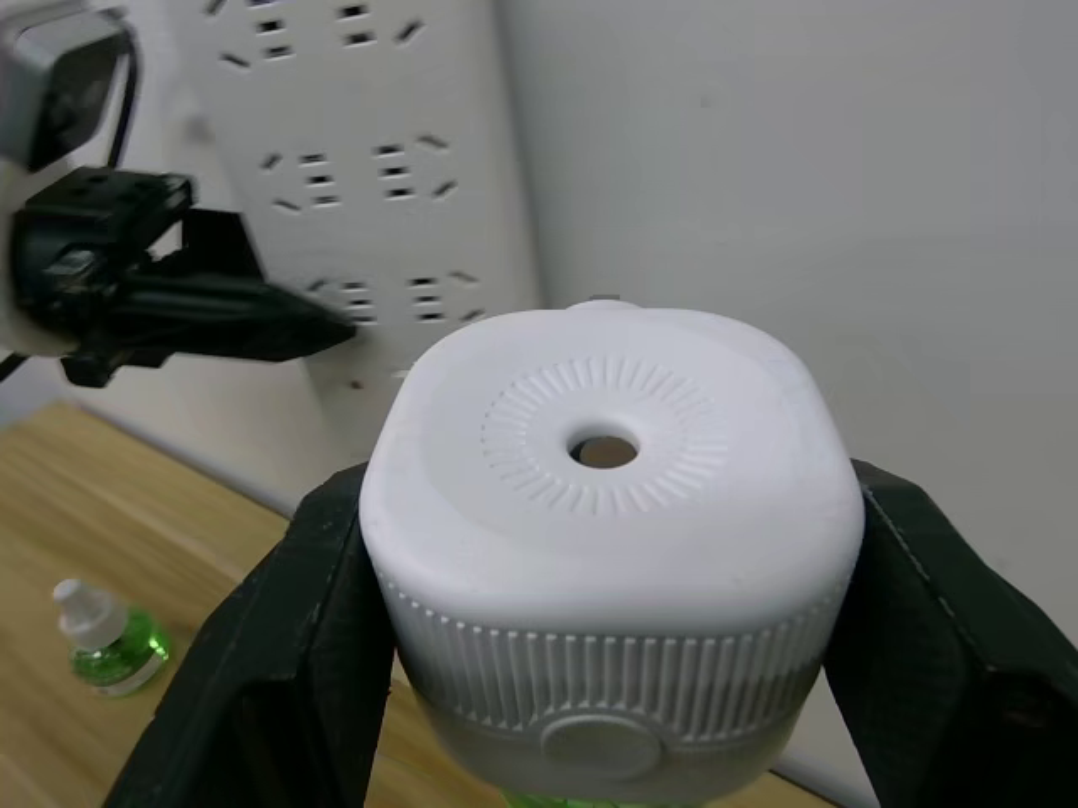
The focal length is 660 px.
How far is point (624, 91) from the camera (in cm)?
17.5
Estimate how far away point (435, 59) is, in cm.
16.7
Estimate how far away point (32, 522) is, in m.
0.46
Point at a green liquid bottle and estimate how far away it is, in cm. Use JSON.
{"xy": [122, 647], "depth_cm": 34.4}
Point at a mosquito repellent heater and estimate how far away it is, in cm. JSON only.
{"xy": [612, 514], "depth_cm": 6.8}
